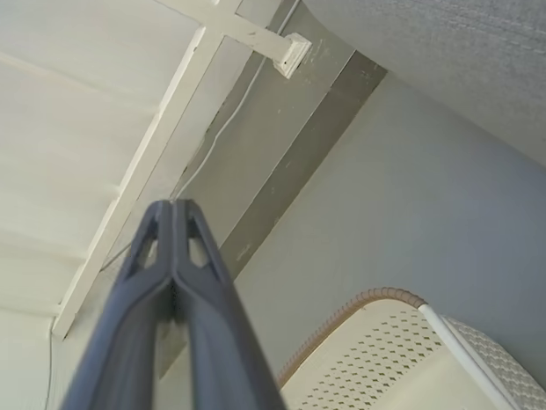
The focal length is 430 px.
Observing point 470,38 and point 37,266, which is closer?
point 470,38

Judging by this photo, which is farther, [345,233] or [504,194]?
[345,233]

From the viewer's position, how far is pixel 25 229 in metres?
0.943

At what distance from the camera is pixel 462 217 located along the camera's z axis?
523mm

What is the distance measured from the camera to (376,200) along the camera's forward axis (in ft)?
2.002

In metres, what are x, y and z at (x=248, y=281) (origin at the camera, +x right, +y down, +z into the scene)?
(-0.043, 0.133, 0.771)

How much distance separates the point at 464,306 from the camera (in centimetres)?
50.1

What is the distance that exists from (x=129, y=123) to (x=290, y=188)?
13.16 inches

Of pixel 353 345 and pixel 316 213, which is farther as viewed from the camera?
pixel 316 213

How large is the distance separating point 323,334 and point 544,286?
20.3 cm

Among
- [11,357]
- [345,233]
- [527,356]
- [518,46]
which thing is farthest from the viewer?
[11,357]

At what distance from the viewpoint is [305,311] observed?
0.661m

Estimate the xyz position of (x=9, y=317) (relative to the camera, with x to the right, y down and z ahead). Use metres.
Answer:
(-0.621, 0.277, 0.932)

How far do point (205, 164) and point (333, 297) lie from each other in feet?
1.140

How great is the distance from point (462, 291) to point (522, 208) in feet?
0.330

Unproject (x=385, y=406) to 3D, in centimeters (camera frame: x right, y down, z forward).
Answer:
(12.1, 22.6, 53.9)

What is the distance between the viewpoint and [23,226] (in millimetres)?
938

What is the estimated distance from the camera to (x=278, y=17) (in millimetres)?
738

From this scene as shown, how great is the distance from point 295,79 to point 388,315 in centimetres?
36.7

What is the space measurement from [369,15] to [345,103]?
0.378 m

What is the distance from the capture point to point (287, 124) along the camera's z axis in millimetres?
731

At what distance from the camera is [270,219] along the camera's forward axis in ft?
2.495

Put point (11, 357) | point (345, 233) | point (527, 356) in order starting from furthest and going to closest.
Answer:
point (11, 357) → point (345, 233) → point (527, 356)
